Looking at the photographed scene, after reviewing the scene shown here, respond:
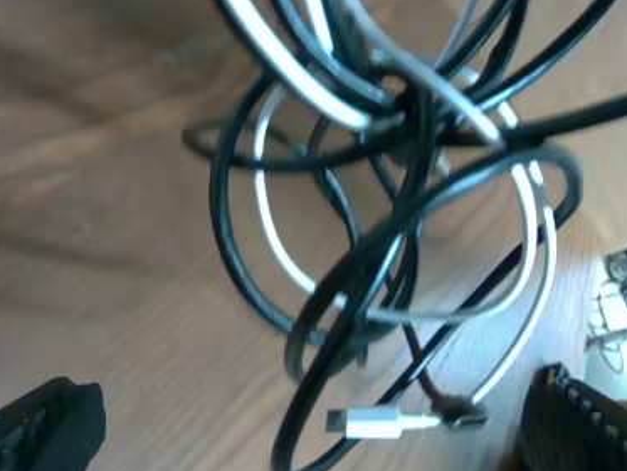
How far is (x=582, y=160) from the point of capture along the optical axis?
32.02 inches

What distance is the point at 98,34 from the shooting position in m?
0.344

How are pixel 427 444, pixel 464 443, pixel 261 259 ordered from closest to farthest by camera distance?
pixel 261 259
pixel 427 444
pixel 464 443

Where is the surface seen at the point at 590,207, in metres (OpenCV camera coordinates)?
(0.433, -0.043, 0.844)

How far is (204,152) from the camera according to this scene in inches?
13.61

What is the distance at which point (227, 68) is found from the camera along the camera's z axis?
0.415 meters

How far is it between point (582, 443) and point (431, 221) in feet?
1.487

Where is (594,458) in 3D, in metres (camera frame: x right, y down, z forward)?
(0.043, 0.034, 0.083)

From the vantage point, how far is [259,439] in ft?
1.040

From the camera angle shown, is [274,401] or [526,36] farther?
[526,36]

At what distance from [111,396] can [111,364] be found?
15 mm

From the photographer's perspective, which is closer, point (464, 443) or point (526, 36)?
point (464, 443)

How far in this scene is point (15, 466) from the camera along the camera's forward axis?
0.259 feet

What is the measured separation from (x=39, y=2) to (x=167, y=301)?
7.72 inches

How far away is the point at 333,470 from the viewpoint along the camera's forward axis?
34.4cm

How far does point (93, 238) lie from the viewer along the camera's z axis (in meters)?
0.293

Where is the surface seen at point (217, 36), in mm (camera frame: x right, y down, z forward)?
(-75, -155, 421)

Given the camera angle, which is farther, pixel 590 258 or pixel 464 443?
pixel 590 258

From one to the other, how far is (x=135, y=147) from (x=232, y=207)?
2.92 inches

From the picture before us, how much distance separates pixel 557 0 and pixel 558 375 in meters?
0.483

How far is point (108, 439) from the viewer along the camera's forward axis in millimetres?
261

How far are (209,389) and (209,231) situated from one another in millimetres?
97

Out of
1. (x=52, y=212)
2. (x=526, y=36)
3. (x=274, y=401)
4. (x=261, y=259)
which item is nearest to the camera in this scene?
(x=52, y=212)
